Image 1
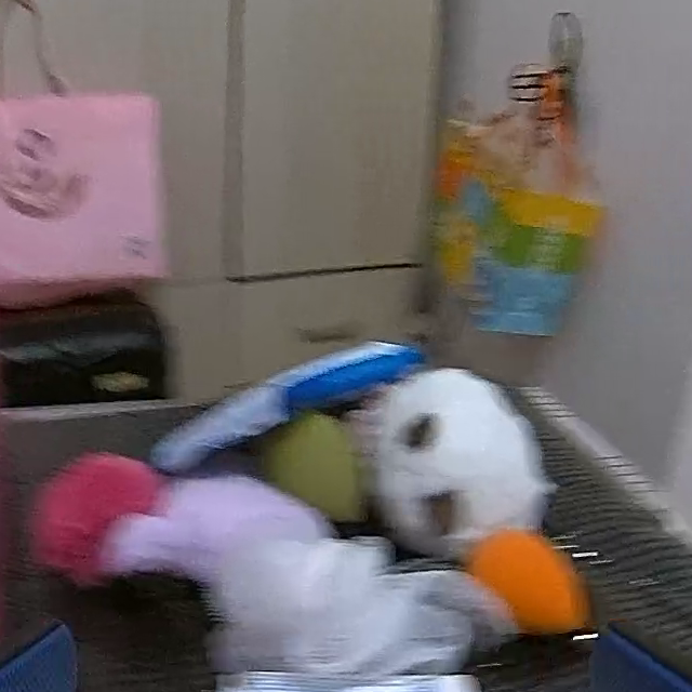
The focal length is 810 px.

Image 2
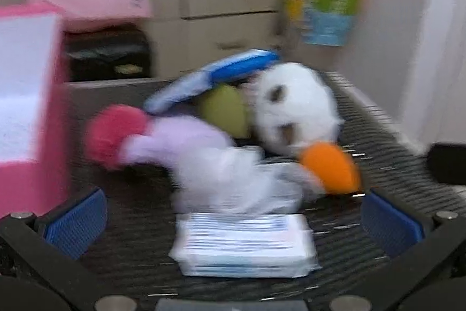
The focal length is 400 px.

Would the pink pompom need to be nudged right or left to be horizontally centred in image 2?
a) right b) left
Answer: a) right
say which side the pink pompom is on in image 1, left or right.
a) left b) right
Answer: a) left
